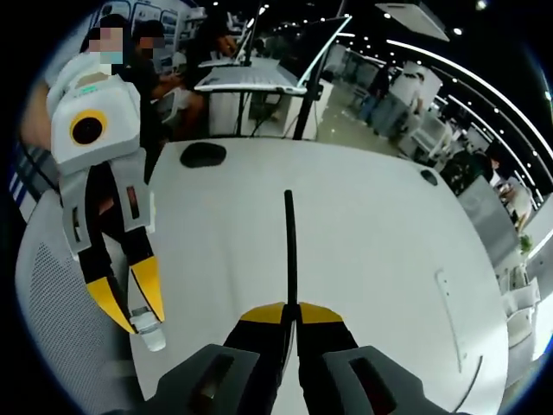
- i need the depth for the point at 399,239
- 336 millimetres
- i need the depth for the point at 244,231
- 272 millimetres
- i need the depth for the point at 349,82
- 3721 millimetres
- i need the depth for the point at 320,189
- 370 millimetres
